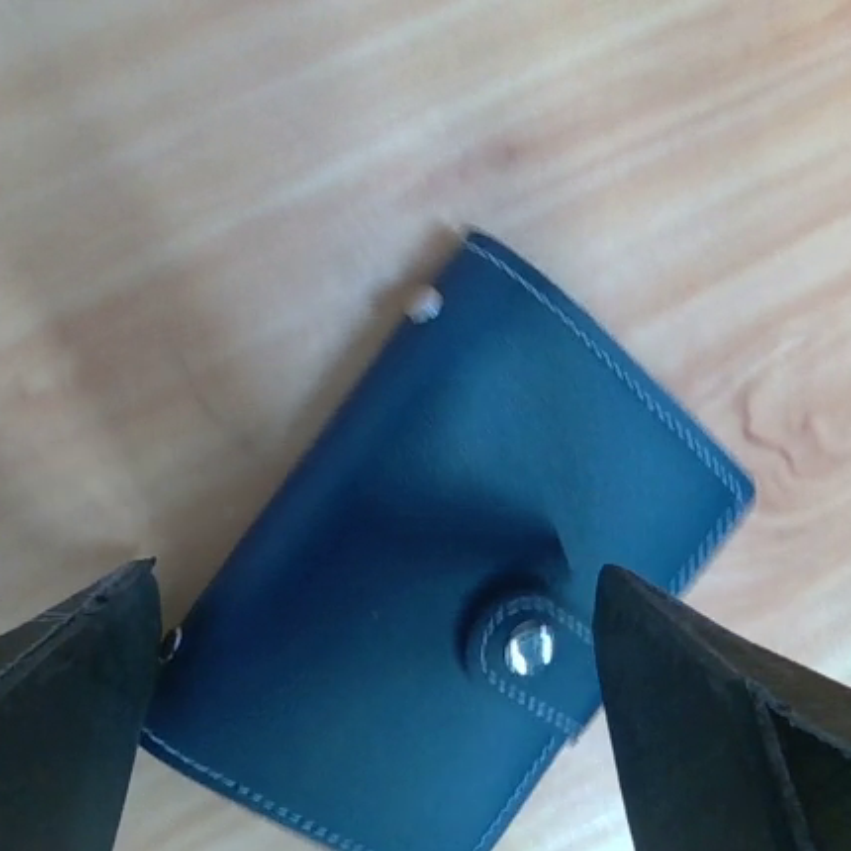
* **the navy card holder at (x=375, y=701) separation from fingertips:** 1in
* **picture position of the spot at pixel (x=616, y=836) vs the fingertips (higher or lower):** lower
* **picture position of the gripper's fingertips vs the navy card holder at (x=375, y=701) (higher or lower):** higher
